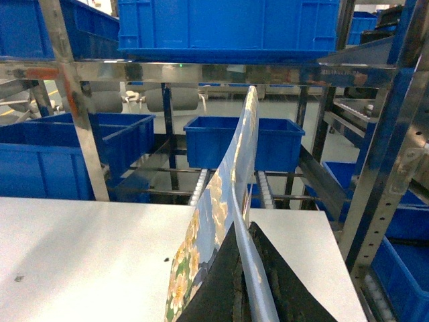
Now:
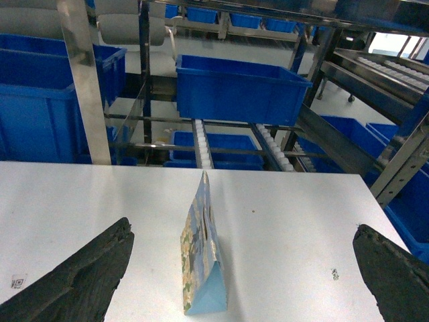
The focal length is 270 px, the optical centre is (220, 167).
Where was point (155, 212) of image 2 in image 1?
[128, 237]
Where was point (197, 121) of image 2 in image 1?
[203, 170]
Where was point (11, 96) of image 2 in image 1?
[49, 154]
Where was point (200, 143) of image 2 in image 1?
[196, 188]
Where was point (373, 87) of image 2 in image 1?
[358, 132]
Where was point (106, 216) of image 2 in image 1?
[93, 238]
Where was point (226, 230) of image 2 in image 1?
hidden
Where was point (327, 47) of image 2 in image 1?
[325, 99]
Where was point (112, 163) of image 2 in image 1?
[110, 200]
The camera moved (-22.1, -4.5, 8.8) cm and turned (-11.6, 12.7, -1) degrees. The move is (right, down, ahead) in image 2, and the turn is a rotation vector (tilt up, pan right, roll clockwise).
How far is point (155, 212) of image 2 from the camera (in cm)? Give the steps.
In image 1: (128, 237)
Lens distortion: small
With the camera's turn undone = (128, 237) rotated by (11.6, -12.7, 1) degrees = (58, 183)
Parallax in x = 58 - 155 = -97 px
Pixels from centre = 58 - 220 = -162 px
Depth = (focal length × move right - pixels from centre × move ahead) / parallax = (270 × (-22.1) - (-162) × 8.8) / (-97) = (-5967 - (-1425.6)) / (-97) = -4541.4 / (-97) = 46.8 cm
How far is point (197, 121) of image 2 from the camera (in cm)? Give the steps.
In image 1: (203, 170)
Lens distortion: small
With the camera's turn undone = (203, 170) rotated by (11.6, -12.7, 1) degrees = (140, 113)
Parallax in x = 140 - 197 = -57 px
Pixels from centre = 140 - 220 = -80 px
Depth = (focal length × move right - pixels from centre × move ahead) / parallax = (270 × (-22.1) - (-80) × 8.8) / (-57) = (-5967 - (-704)) / (-57) = -5263 / (-57) = 92.3 cm
